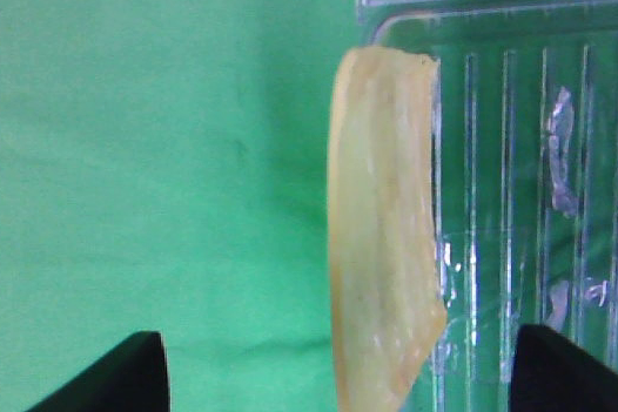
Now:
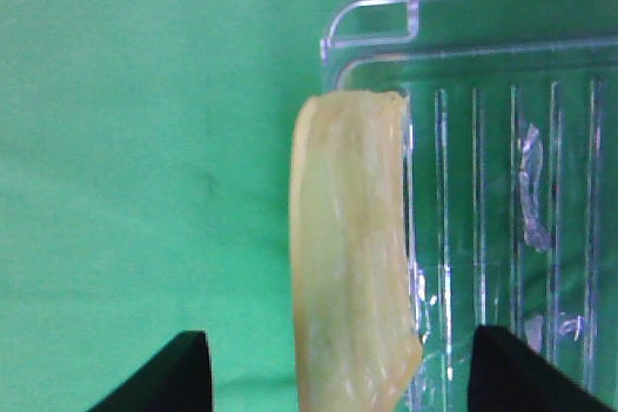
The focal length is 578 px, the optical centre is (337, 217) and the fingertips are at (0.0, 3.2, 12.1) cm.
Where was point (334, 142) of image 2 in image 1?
[370, 99]
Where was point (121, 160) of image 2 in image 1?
[153, 125]
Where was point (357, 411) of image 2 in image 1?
[386, 368]
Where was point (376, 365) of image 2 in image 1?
[403, 326]
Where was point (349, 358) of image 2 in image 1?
[379, 315]
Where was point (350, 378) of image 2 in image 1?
[380, 335]
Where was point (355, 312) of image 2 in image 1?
[385, 272]
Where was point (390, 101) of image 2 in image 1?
[421, 64]
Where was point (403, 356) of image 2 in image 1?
[428, 319]
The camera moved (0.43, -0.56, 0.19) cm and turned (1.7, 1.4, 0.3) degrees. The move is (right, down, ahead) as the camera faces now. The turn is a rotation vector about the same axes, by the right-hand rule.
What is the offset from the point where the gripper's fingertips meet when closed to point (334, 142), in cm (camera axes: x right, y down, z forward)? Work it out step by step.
Match in image 1: (370, 99)
Lens distortion: small
Without the rotation = (370, 99) rotated by (-1.7, -1.4, -0.3) degrees = (355, 117)
Disparity in y = 117 − 142 = -25 px
Pixels from centre = 117 − 217 = -100 px
Depth = (focal length × move down − pixels from centre × move ahead) ÷ disparity = (578 × (-0.56) − (-100) × 0.19) ÷ (-25) = (-323.68 − (-19)) ÷ (-25) = -304.68 ÷ (-25) = 12.2 cm
Right of the camera = (x − centre x) × depth ÷ focal length = (334 − 337) × 12.2 ÷ 578 = -0.1 cm
Down from the camera = (y − centre y) × depth ÷ focal length = (142 − 217) × 12.2 ÷ 578 = -1.6 cm
Offset = (right, down, depth) − fingertips = (-0.1, -1.6, 12.2) − (0.0, 3.2, 12.1) = (-0.1, -4.8, 0.1) cm
If I closed now, would that point be between the fingertips? no
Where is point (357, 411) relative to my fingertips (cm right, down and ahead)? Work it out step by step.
Match in image 1: (386, 368)
Lens distortion: small
Without the rotation = (386, 368) rotated by (-1.7, -1.4, -0.3) degrees = (373, 386)
Disparity in y = 386 − 411 = -25 px
Pixels from centre = 386 − 217 = 169 px
Depth = (focal length × move down − pixels from centre × move ahead) ÷ disparity = (578 × (-0.56) − 169 × 0.19) ÷ (-25) = (-323.68 − 32.11) ÷ (-25) = -355.79 ÷ (-25) = 14.2 cm
Right of the camera = (x − centre x) × depth ÷ focal length = (357 − 337) × 14.2 ÷ 578 = 0.5 cm
Down from the camera = (y − centre y) × depth ÷ focal length = (411 − 217) × 14.2 ÷ 578 = 4.8 cm
Offset = (right, down, depth) − fingertips = (0.5, 4.8, 14.2) − (0.0, 3.2, 12.1) = (0.5, 1.6, 2.1) cm
If I closed now, would that point be between the fingertips? no
